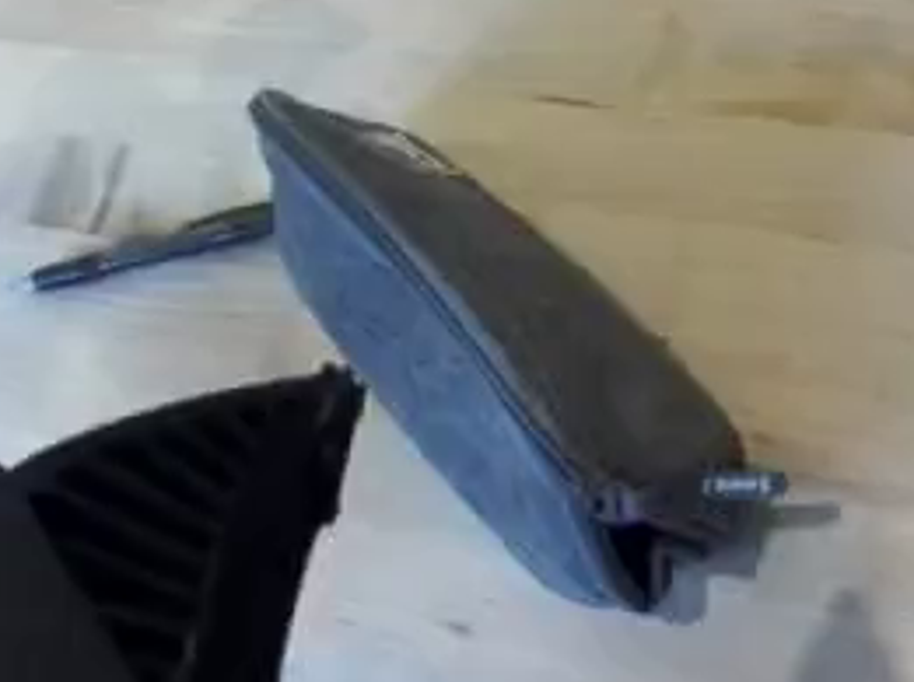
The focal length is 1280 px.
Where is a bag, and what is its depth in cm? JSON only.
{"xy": [495, 358], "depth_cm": 39.3}
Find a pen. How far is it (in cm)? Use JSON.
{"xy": [152, 246], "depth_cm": 56.4}
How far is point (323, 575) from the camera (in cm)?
49.1
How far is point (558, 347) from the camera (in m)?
0.408
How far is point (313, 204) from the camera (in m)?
0.440
